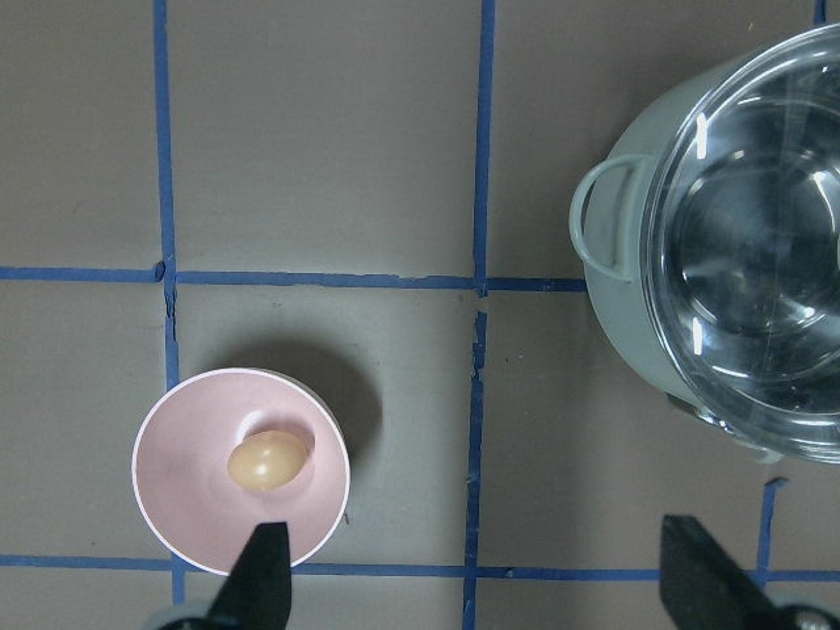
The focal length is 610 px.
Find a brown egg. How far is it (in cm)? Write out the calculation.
Location: (269, 462)
Opposite edges: (241, 486), (293, 434)
Size in the image = sqrt((293 - 241)^2 + (486 - 434)^2) = 74 px
Real size: about 5.2 cm
Depth = focal length * real size / size in the image = 610 * 5.2 / 74 = 42.9 cm
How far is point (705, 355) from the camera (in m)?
0.428
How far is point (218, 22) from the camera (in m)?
0.443
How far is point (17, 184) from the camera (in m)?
0.458
